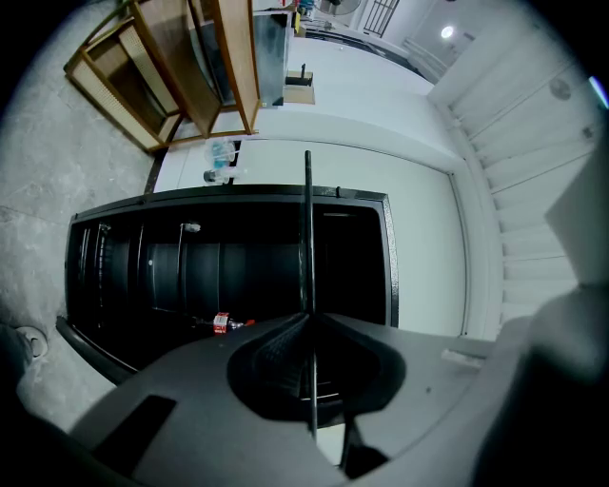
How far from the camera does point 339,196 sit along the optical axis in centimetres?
25.1

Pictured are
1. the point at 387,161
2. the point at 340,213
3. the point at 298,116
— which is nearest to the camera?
the point at 340,213

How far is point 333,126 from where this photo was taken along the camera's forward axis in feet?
2.672

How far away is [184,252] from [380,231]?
2.093 feet

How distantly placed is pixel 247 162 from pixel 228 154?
0.593 feet

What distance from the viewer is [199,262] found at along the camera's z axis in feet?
1.495

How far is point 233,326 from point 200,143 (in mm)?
914

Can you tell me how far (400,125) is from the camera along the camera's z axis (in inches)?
32.12

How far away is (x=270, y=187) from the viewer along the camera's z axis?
23.6 cm

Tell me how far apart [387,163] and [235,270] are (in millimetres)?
1286

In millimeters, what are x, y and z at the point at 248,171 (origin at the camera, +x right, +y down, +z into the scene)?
(-365, -454, 829)

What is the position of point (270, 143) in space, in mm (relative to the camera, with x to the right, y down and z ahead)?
(-250, -706, 885)

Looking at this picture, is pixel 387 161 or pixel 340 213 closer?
pixel 340 213

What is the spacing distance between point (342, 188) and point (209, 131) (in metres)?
0.754

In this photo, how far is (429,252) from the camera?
92.0cm

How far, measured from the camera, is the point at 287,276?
1.611 feet

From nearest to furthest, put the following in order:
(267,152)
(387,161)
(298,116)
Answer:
(298,116)
(267,152)
(387,161)

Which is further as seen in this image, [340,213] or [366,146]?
[366,146]

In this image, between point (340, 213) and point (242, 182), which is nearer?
point (340, 213)

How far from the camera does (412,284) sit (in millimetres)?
857

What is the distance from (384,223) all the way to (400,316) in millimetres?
915

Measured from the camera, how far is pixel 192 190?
0.215m

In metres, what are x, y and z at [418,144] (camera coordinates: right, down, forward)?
(0.913, -0.804, 0.855)
